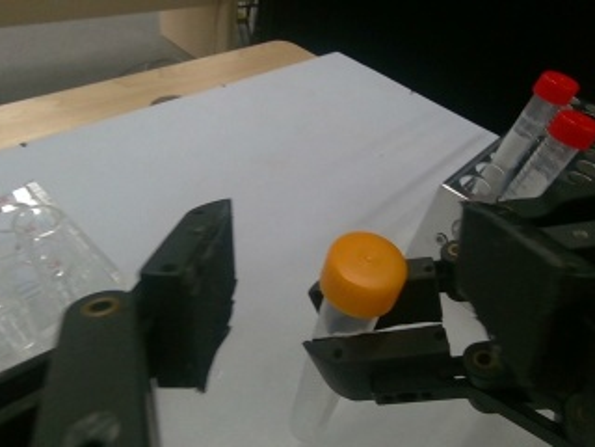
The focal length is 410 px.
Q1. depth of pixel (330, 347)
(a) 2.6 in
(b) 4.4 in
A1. b

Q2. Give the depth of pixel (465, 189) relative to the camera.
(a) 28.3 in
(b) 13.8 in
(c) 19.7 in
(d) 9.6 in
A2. d

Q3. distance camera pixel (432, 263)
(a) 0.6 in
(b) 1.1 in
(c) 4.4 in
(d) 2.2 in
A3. c

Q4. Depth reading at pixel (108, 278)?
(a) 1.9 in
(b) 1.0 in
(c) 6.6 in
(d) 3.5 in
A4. c

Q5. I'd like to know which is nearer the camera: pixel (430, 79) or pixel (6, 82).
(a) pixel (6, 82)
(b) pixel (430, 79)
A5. b

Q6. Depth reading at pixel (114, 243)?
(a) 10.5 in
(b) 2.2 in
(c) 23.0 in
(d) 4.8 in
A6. a

